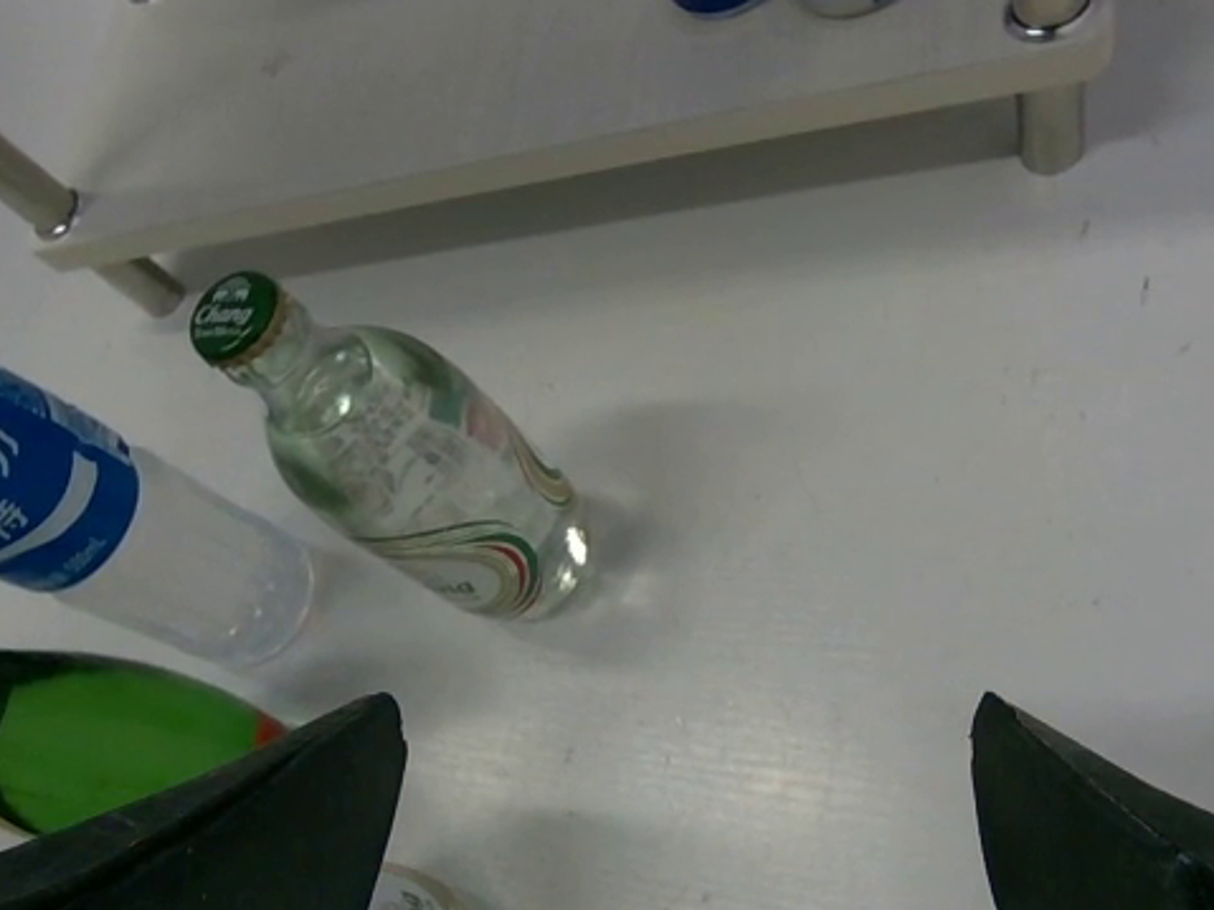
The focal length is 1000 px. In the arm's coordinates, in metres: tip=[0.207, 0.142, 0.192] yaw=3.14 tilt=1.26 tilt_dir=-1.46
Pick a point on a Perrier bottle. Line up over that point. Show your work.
Perrier bottle: at (46, 741)
Going straight down, the gripper lands at: (901, 865)
Error right in the image ≈ -0.231 m
Error up in the image ≈ 0.030 m
Image right, in the arm's axes = (cos(yaw), sin(yaw)) = (cos(3.14), sin(3.14)) = (-1.000, 0.002)
Image up, in the arm's axes = (-sin(yaw), cos(yaw)) = (-0.002, -1.000)
Move = error right × image right + error up × image up = -0.231 × (-1.000, 0.002) + 0.030 × (-0.002, -1.000) = (0.231, -0.030) m
Goal = tip + move = (0.207, 0.142) + (0.231, -0.030) = (0.438, 0.112) m
Length of the move = √(0.231² + (-0.030)²) = 0.233 m
Lined up before the move (within 0.02 m)? 0.233 ≥ 0.02, so no
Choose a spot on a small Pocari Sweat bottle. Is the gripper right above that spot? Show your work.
Small Pocari Sweat bottle: at (19, 487)
Going straight down, the gripper lands at: (901, 865)
Error right in the image ≈ -0.248 m
Error up in the image ≈ 0.109 m
Image right, in the arm's axes = (cos(yaw), sin(yaw)) = (cos(3.14), sin(3.14)) = (-1.000, 0.002)
Image up, in the arm's axes = (-sin(yaw), cos(yaw)) = (-0.002, -1.000)
Move = error right × image right + error up × image up = -0.248 × (-1.000, 0.002) + 0.109 × (-0.002, -1.000) = (0.248, -0.109) m
Goal = tip + move = (0.207, 0.142) + (0.248, -0.109) = (0.455, 0.033) m
Length of the move = √(0.248² + (-0.109)²) = 0.271 m
Lined up (within 0.02 m)? 0.271 ≥ 0.02, so no
